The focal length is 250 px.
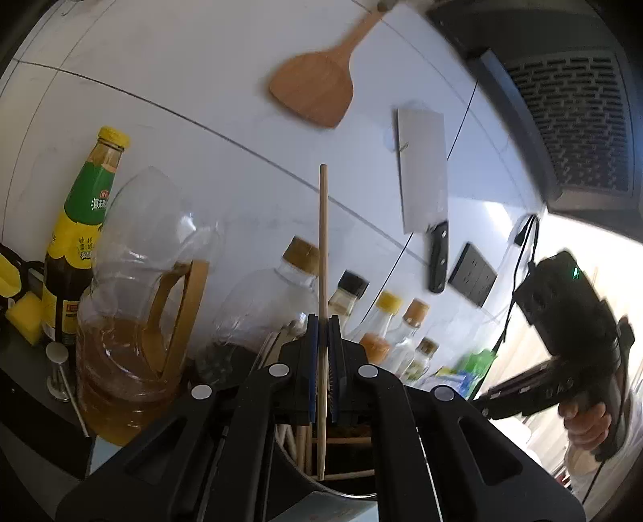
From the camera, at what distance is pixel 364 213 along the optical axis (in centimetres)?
31.5

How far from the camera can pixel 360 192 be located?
304mm

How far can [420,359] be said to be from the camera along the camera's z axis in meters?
0.378

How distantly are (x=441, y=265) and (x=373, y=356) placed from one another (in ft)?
0.692

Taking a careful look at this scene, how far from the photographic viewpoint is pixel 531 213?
508 mm

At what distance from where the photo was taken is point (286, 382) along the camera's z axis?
2.88 inches

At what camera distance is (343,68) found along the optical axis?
24.0cm

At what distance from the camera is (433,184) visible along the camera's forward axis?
1.070ft

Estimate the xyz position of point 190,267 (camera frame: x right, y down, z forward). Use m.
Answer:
(-0.084, 0.004, 0.144)

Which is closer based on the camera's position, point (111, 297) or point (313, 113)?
point (111, 297)

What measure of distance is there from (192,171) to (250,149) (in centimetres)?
6.9

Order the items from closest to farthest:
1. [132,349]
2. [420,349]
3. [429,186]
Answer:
[132,349] < [429,186] < [420,349]

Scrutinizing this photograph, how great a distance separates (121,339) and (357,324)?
308mm

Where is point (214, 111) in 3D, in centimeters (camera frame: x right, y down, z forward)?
(-11.6, -16.3, 21.5)

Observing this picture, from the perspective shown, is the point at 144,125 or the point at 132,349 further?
the point at 144,125

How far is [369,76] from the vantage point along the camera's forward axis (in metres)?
0.259

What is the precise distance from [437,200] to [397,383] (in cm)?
33.2

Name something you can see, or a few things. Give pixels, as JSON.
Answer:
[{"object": "chopstick", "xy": [323, 249]}]
